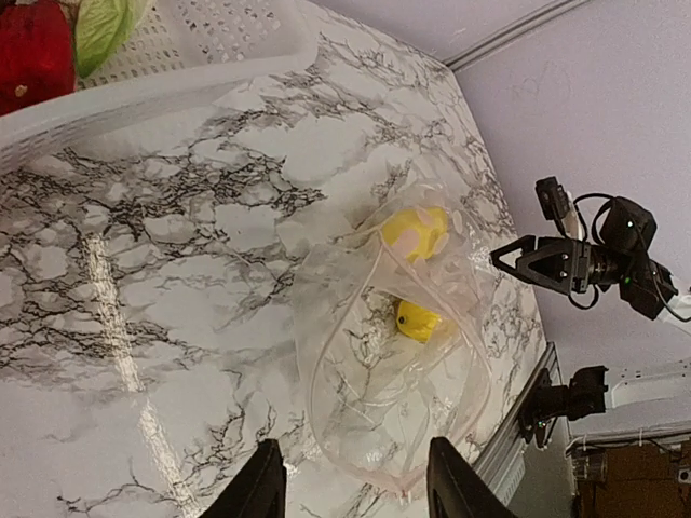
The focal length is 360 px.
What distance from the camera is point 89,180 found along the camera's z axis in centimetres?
20.1

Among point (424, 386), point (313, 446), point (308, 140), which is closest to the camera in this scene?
point (313, 446)

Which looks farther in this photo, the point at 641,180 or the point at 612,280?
the point at 641,180

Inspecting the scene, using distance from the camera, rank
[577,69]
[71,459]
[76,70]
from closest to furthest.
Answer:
[71,459], [76,70], [577,69]

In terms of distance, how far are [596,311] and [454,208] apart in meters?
0.476

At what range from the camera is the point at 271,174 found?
1.044 ft

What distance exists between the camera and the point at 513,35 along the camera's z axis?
0.673 metres

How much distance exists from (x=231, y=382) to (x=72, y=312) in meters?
0.122

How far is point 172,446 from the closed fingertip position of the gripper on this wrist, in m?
0.174

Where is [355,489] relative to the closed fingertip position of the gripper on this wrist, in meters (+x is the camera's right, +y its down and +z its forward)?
(0.002, 0.152, 0.199)

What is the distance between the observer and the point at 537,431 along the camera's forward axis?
0.599 m

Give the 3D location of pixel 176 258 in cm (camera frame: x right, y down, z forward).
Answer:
(-12.5, -0.6, 23.8)

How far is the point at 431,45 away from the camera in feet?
2.266

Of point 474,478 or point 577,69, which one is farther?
point 577,69

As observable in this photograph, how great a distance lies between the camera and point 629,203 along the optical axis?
0.385 meters

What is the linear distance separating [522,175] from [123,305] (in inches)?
32.06

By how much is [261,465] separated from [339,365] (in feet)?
0.810

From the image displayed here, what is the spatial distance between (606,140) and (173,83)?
806 mm

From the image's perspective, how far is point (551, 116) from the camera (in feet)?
2.256

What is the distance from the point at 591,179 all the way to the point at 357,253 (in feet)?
2.039

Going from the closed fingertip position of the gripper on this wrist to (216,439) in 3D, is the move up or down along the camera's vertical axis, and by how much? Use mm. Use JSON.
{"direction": "down", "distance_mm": 68}

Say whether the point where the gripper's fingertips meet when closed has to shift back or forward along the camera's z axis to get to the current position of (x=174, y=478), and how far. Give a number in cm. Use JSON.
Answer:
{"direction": "forward", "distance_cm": 10.1}

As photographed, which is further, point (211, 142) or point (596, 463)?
point (596, 463)

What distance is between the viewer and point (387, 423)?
34.0 cm

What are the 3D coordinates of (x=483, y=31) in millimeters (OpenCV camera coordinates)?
(297, -533, 675)

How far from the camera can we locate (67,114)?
4.37 inches

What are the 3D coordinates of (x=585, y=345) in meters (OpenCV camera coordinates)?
(0.560, 0.191, 0.739)
